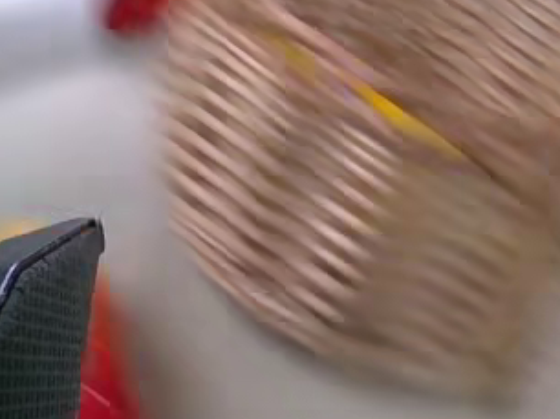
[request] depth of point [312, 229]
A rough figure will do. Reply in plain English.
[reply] Close to 21 cm.
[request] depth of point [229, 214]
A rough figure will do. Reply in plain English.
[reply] Close to 21 cm.
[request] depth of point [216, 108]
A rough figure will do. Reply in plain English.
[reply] Close to 22 cm.
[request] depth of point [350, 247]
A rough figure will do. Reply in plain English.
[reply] Close to 21 cm.
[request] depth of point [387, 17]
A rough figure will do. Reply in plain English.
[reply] Close to 33 cm.
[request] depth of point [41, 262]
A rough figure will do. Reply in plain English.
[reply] Close to 8 cm.
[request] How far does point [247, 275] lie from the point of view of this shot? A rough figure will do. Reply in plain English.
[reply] 23 cm from the camera.
